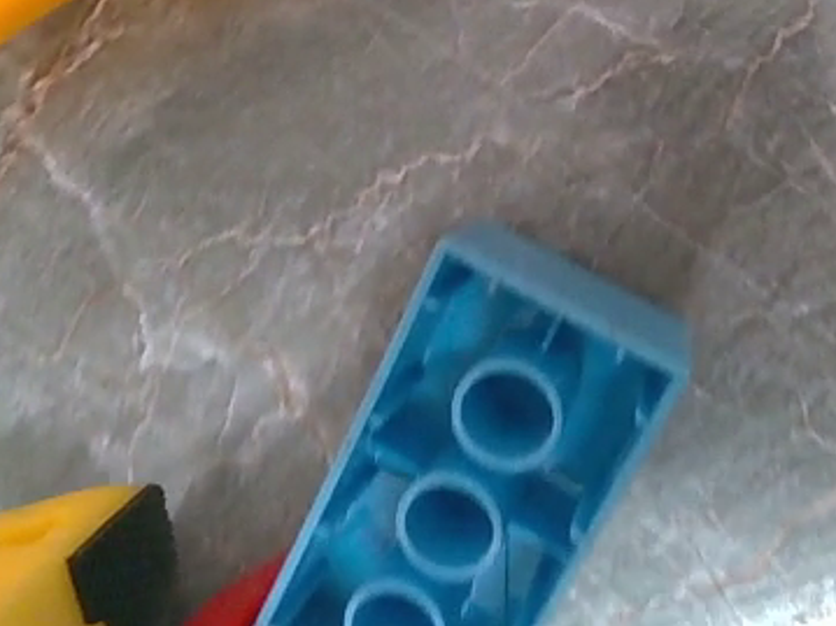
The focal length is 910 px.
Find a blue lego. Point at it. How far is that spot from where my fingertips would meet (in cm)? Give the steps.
Where the fingertips would meet: at (532, 527), depth ≈ 9.3 cm
Blue lego: at (527, 380), depth ≈ 11.0 cm
Ahead = object depth - fingertip depth = 11.0 - 9.3 = 1.7 cm
Right of the fingertips ≈ -0.1 cm
Down from the fingertips ≈ -1.2 cm
Total distance = sqrt(ahead^2 + right^2 + down^2) = sqrt(1.7^2 + (-0.1)^2 + (-1.2)^2) = 2.1 cm
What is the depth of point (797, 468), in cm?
12.2
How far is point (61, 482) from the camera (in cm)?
14.4
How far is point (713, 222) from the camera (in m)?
0.121
